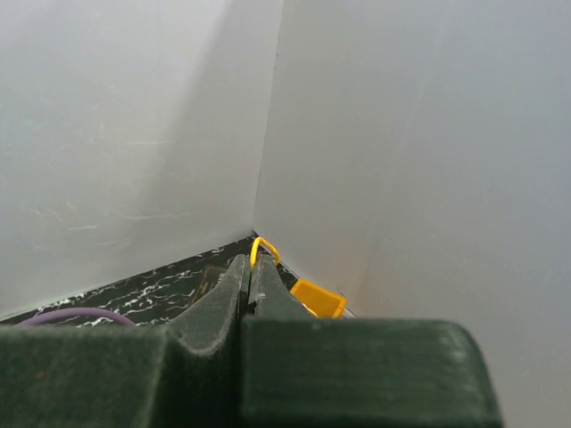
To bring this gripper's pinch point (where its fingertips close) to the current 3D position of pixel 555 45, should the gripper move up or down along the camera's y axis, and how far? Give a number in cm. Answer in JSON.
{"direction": "up", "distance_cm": 25.0}

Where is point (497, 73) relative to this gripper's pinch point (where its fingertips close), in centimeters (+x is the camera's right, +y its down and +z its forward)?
(33.6, -23.4, 45.0)

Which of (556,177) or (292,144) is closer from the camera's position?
(556,177)

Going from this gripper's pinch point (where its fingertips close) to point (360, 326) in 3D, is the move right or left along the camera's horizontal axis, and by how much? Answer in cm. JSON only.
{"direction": "right", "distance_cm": 1.9}

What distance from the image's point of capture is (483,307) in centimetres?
69.5

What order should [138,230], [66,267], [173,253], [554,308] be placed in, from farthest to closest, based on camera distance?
[173,253] → [138,230] → [66,267] → [554,308]

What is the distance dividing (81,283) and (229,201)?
425 mm

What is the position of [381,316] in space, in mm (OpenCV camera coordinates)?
(217, 231, 880)

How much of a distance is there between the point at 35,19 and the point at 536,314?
930mm

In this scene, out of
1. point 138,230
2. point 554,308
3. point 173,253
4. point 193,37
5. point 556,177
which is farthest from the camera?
point 173,253

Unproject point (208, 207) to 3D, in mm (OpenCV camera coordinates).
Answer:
(-208, -18, 1035)

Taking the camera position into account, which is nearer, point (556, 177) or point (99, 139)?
point (556, 177)

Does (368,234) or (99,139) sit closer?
(99,139)

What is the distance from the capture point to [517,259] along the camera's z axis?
2.090 feet

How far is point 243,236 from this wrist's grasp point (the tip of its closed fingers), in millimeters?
1038

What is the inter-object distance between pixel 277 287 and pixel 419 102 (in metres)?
0.681

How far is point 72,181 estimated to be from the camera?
763mm

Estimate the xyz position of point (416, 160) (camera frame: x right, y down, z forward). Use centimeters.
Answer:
(24.4, -9.9, 73.3)

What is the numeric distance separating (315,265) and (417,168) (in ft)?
1.286

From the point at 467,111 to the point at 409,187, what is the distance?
17.5cm

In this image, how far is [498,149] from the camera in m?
0.623

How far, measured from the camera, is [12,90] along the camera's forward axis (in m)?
0.621

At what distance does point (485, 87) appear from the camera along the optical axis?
2.021 ft

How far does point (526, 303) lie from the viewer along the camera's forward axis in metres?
0.640

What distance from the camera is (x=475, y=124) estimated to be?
64.0cm

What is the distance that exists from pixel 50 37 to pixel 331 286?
0.782m

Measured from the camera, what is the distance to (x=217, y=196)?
103.7cm
